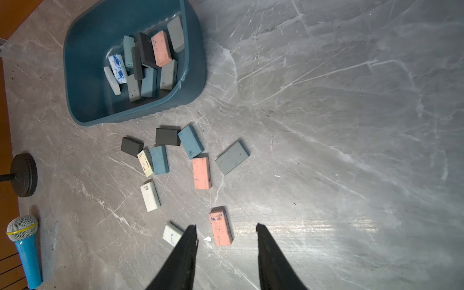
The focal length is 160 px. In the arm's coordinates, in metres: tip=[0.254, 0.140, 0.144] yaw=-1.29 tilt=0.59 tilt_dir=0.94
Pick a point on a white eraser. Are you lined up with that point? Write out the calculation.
White eraser: at (171, 234)
Going straight down, the gripper lands at: (265, 182)
Offset right in the image ~ -0.149 m
Offset up in the image ~ -0.093 m
Image right, in the arm's axes = (cos(yaw), sin(yaw)) = (cos(-1.29), sin(-1.29)) = (0.277, -0.961)
Image up, in the arm's axes = (-sin(yaw), cos(yaw)) = (0.961, 0.277)
Move = offset right * image right + offset up * image up = -0.149 * (0.277, -0.961) + (-0.093) * (0.961, 0.277) = (-0.131, 0.117) m
Goal = tip + move = (0.254, 0.140) + (-0.131, 0.117) = (0.123, 0.257) m
Distance to move = sqrt((-0.131)**2 + 0.117**2) = 0.176 m
Lined up (within 0.02 m)? 0.176 >= 0.02, so no
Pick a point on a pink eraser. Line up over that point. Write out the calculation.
Pink eraser: at (221, 229)
Going straight down, the gripper lands at: (265, 182)
Offset right in the image ~ -0.060 m
Offset up in the image ~ -0.069 m
Image right, in the arm's axes = (cos(yaw), sin(yaw)) = (cos(-1.29), sin(-1.29)) = (0.277, -0.961)
Image up, in the arm's axes = (-sin(yaw), cos(yaw)) = (0.961, 0.277)
Move = offset right * image right + offset up * image up = -0.060 * (0.277, -0.961) + (-0.069) * (0.961, 0.277) = (-0.083, 0.039) m
Goal = tip + move = (0.254, 0.140) + (-0.083, 0.039) = (0.171, 0.179) m
Distance to move = sqrt((-0.083)**2 + 0.039**2) = 0.092 m
Lined up before moving (within 0.02 m)? 0.092 >= 0.02, so no
